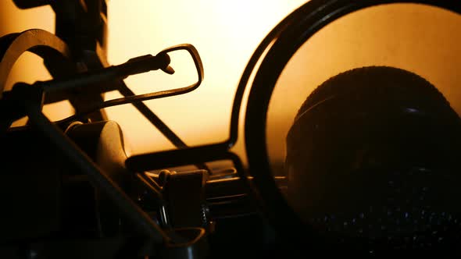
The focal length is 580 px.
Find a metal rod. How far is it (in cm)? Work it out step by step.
Position in the image: (98, 176)
Opposite edges: (25, 104), (170, 240)
Size in the image = sqrt((170 - 25)^2 + (240 - 104)^2) = 199 px
Real size: about 7.5 cm
Depth = focal length * real size / size in the image = 580 * 7.5 / 199 = 21.9 cm
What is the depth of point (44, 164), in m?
0.245
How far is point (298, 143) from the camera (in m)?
0.254
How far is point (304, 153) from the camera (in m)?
0.252
